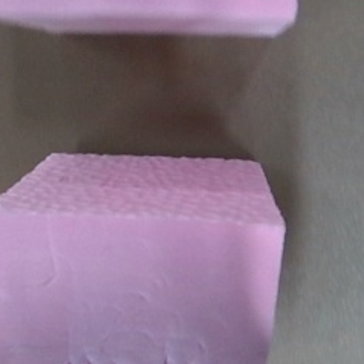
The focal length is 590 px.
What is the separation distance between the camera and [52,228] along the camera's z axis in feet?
0.365

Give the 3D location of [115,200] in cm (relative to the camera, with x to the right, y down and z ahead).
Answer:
(-1.4, 0.4, 12.1)

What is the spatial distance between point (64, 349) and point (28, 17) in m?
0.065

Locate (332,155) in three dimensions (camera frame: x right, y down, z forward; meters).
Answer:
(0.043, -0.008, 0.170)

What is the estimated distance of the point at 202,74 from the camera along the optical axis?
0.168 meters

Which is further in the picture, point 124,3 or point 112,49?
point 112,49

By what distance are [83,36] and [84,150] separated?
3.3 cm

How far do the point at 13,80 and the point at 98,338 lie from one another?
90 mm

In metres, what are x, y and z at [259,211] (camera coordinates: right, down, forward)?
(0.015, 0.006, 0.118)

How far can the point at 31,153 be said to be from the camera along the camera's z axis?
0.178 m

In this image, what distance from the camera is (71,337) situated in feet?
0.381

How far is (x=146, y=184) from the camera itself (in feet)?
0.455

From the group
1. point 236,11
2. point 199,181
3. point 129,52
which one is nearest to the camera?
point 236,11

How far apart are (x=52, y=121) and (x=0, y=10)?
0.231 feet

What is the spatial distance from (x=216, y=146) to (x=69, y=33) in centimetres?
5.3

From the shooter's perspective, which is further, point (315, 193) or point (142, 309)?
point (315, 193)

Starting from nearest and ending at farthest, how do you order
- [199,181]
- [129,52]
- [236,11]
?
[236,11] < [199,181] < [129,52]

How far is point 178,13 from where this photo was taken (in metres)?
0.104

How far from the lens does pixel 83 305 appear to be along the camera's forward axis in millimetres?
114

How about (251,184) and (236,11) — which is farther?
(251,184)

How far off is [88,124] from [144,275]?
0.074m

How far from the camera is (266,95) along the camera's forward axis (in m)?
0.168

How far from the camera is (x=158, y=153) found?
0.571ft
